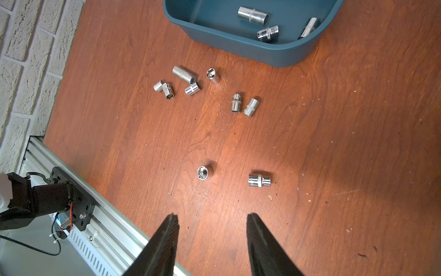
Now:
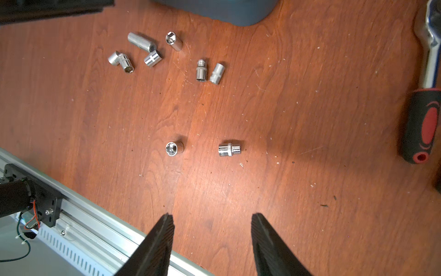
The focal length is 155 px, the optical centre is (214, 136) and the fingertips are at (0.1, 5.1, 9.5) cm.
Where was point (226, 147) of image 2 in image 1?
[256, 178]
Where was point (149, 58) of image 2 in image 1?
[189, 89]
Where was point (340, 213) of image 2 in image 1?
[382, 267]
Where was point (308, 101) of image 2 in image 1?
[343, 142]
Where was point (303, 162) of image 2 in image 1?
[338, 203]
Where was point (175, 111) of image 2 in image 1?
[207, 137]
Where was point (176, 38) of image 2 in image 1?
[215, 73]
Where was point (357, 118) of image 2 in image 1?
[400, 165]
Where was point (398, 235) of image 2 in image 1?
out of view
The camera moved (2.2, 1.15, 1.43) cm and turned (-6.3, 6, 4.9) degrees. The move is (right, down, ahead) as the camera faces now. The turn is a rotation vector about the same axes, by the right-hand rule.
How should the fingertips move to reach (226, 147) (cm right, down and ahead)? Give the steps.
Match in image 1: (256, 178)
Lens distortion: small
With the camera's turn undone = (256, 178) rotated by (6.3, -6, -4.9) degrees = (241, 157)
Shift in x = 241 - 226 = 15 px
Pixels from centre = 241 - 214 = 27 px
Depth = (focal length · move right - pixels from centre · move ahead) / shift = (155 · 2.2 - 27 · 1.43) / 15 = (341 - 38.61) / 15 = 302.39 / 15 = 20.2 cm
Right of the camera = (x - centre x) · depth / focal length = (226 - 214) · 20.2 / 155 = 1.6 cm
Down from the camera = (y - centre y) · depth / focal length = (147 - 136) · 20.2 / 155 = 1.4 cm
Offset = (right, down, depth) - fingertips = (1.6, 1.4, 20.2) - (0.1, 5.1, 9.5) = (1.5, -3.7, 10.7) cm
Is that point where the fingertips would close? no
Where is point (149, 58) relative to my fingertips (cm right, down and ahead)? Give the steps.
Match in image 1: (189, 89)
Lens distortion: small
With the camera's turn undone = (189, 89) rotated by (6.3, -6, -4.9) degrees = (166, 71)
Shift in x = 166 - 149 = 17 px
Pixels from centre = 166 - 214 = -48 px
Depth = (focal length · move right - pixels from centre · move ahead) / shift = (155 · 2.2 - (-48) · 1.43) / 17 = (341 - (-68.64)) / 17 = 409.64 / 17 = 24.1 cm
Right of the camera ≈ -10.2 cm
Down from the camera ≈ -11.3 cm
Offset = (right, down, depth) - fingertips = (-10.2, -11.3, 24.1) - (0.1, 5.1, 9.5) = (-10.3, -16.4, 14.6) cm
Is that point where the fingertips would close? no
